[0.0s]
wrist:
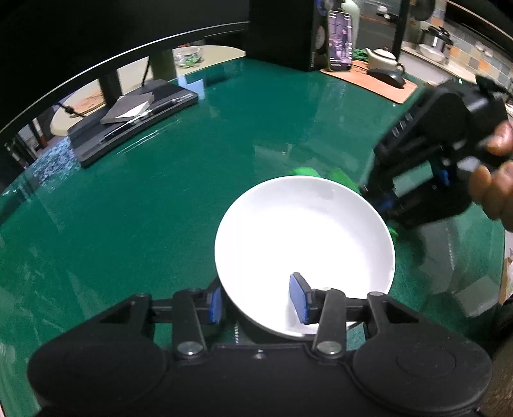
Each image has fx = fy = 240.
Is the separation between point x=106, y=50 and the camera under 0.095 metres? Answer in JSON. {"estimate": false}
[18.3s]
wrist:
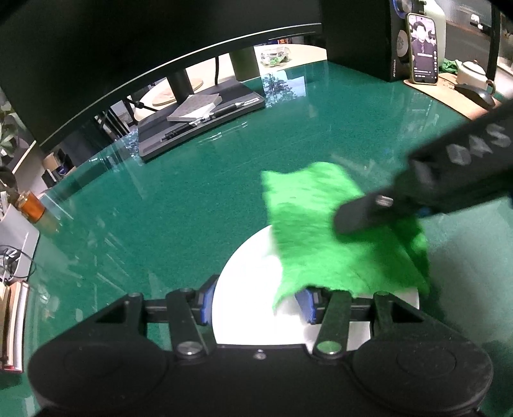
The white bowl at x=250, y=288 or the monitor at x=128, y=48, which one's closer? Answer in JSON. {"estimate": "white bowl"}
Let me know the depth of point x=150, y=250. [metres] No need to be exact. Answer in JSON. {"estimate_m": 0.23}
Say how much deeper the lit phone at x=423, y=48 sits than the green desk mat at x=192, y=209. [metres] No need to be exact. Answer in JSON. {"estimate_m": 0.04}
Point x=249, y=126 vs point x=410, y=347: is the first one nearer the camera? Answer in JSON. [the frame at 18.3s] {"estimate": false}
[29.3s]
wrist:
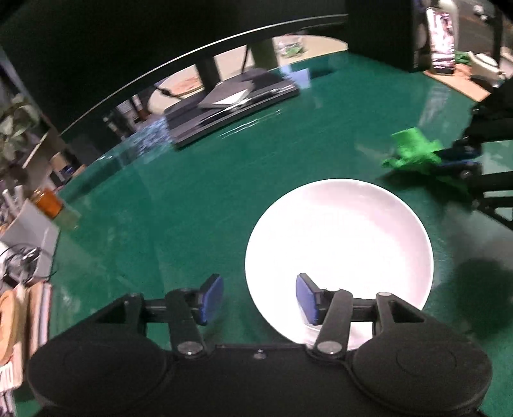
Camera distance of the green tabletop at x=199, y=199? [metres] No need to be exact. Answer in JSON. {"estimate_m": 0.26}
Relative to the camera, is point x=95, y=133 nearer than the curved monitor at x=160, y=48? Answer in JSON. {"estimate": false}
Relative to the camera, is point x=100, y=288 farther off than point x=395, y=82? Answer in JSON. {"estimate": false}
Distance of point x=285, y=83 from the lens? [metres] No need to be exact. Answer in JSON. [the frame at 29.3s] {"estimate_m": 0.36}
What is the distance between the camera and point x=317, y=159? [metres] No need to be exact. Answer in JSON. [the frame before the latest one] {"estimate_m": 0.26}
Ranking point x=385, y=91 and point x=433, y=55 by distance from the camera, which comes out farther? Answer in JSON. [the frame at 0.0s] {"estimate": "point x=433, y=55"}
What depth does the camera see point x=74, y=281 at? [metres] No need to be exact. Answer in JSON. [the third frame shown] {"estimate_m": 0.23}
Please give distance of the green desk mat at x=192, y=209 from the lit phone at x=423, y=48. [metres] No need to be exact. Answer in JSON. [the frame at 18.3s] {"estimate_m": 0.52}
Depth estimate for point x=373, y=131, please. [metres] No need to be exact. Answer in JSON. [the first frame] {"estimate_m": 0.32}
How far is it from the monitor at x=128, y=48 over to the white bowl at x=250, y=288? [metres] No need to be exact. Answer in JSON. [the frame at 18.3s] {"estimate_m": 0.35}
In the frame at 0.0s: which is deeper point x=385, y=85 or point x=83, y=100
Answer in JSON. {"estimate": "point x=83, y=100"}
